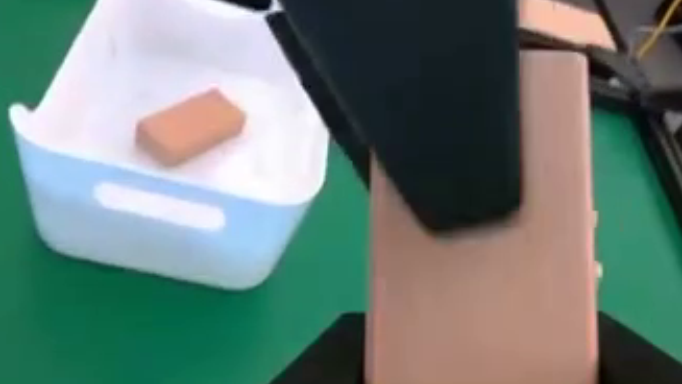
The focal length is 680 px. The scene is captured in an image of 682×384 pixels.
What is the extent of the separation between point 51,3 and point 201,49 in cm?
11.3

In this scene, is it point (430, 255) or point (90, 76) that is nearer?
point (430, 255)

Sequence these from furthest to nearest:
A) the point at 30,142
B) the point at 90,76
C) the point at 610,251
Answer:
the point at 610,251, the point at 90,76, the point at 30,142

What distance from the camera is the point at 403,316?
0.09m

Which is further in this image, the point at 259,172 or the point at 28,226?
the point at 259,172

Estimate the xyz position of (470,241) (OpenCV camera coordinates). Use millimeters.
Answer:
(17, 6, 86)

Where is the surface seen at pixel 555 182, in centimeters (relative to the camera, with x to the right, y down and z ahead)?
(2.8, -0.1, 8.7)

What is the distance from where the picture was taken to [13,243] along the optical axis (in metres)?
0.35

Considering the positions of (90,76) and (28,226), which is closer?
(28,226)

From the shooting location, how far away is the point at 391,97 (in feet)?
0.26

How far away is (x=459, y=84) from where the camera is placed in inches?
3.06

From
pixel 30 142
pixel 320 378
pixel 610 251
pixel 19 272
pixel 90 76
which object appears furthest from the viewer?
pixel 610 251

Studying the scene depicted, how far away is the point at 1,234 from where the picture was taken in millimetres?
348

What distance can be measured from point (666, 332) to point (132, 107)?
0.38 metres

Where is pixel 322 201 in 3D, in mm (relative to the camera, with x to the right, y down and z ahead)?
(-11, 6, 429)

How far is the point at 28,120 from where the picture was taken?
30.0 cm

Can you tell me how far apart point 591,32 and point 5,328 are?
0.60 metres

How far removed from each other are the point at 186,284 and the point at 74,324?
0.190ft

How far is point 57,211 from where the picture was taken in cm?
32.2

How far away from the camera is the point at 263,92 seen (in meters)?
0.47

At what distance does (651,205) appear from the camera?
0.53 metres

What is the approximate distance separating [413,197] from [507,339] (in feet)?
0.07

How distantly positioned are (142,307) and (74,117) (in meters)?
0.11
